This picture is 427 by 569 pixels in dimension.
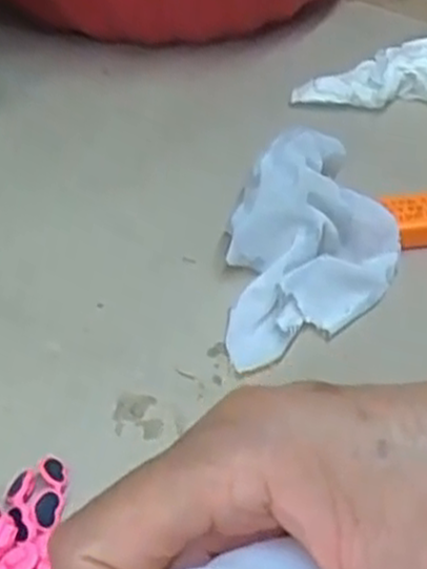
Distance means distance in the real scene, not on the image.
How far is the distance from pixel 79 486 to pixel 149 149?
0.590 feet

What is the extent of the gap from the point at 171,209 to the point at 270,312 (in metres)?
0.078

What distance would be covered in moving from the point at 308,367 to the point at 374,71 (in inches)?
7.12

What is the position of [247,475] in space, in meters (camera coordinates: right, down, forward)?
(0.006, 0.036, 0.158)

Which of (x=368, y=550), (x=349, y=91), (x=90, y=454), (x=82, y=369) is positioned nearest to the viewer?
(x=368, y=550)

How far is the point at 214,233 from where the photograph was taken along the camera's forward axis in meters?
0.341

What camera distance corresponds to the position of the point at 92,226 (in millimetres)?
350

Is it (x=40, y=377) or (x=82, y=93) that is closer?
(x=40, y=377)

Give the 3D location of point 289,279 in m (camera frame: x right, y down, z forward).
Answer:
(0.027, -0.002, 0.302)

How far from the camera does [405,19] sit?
1.587 ft

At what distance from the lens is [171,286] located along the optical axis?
1.061 ft

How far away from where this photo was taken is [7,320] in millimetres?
308

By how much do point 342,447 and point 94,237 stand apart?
20.3 centimetres

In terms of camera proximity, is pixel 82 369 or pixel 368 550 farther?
pixel 82 369

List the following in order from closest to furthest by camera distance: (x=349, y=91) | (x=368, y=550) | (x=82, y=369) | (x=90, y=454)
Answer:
(x=368, y=550), (x=90, y=454), (x=82, y=369), (x=349, y=91)

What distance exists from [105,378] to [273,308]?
65 mm

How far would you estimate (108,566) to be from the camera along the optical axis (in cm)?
15.8

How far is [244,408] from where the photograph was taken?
0.167 meters

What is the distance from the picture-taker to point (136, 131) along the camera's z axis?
15.47 inches

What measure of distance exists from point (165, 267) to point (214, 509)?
0.180 metres

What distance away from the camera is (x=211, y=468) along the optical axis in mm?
160

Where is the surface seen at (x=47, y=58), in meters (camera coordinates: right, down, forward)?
(-0.084, -0.115, 0.432)

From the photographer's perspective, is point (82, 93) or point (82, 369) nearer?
point (82, 369)
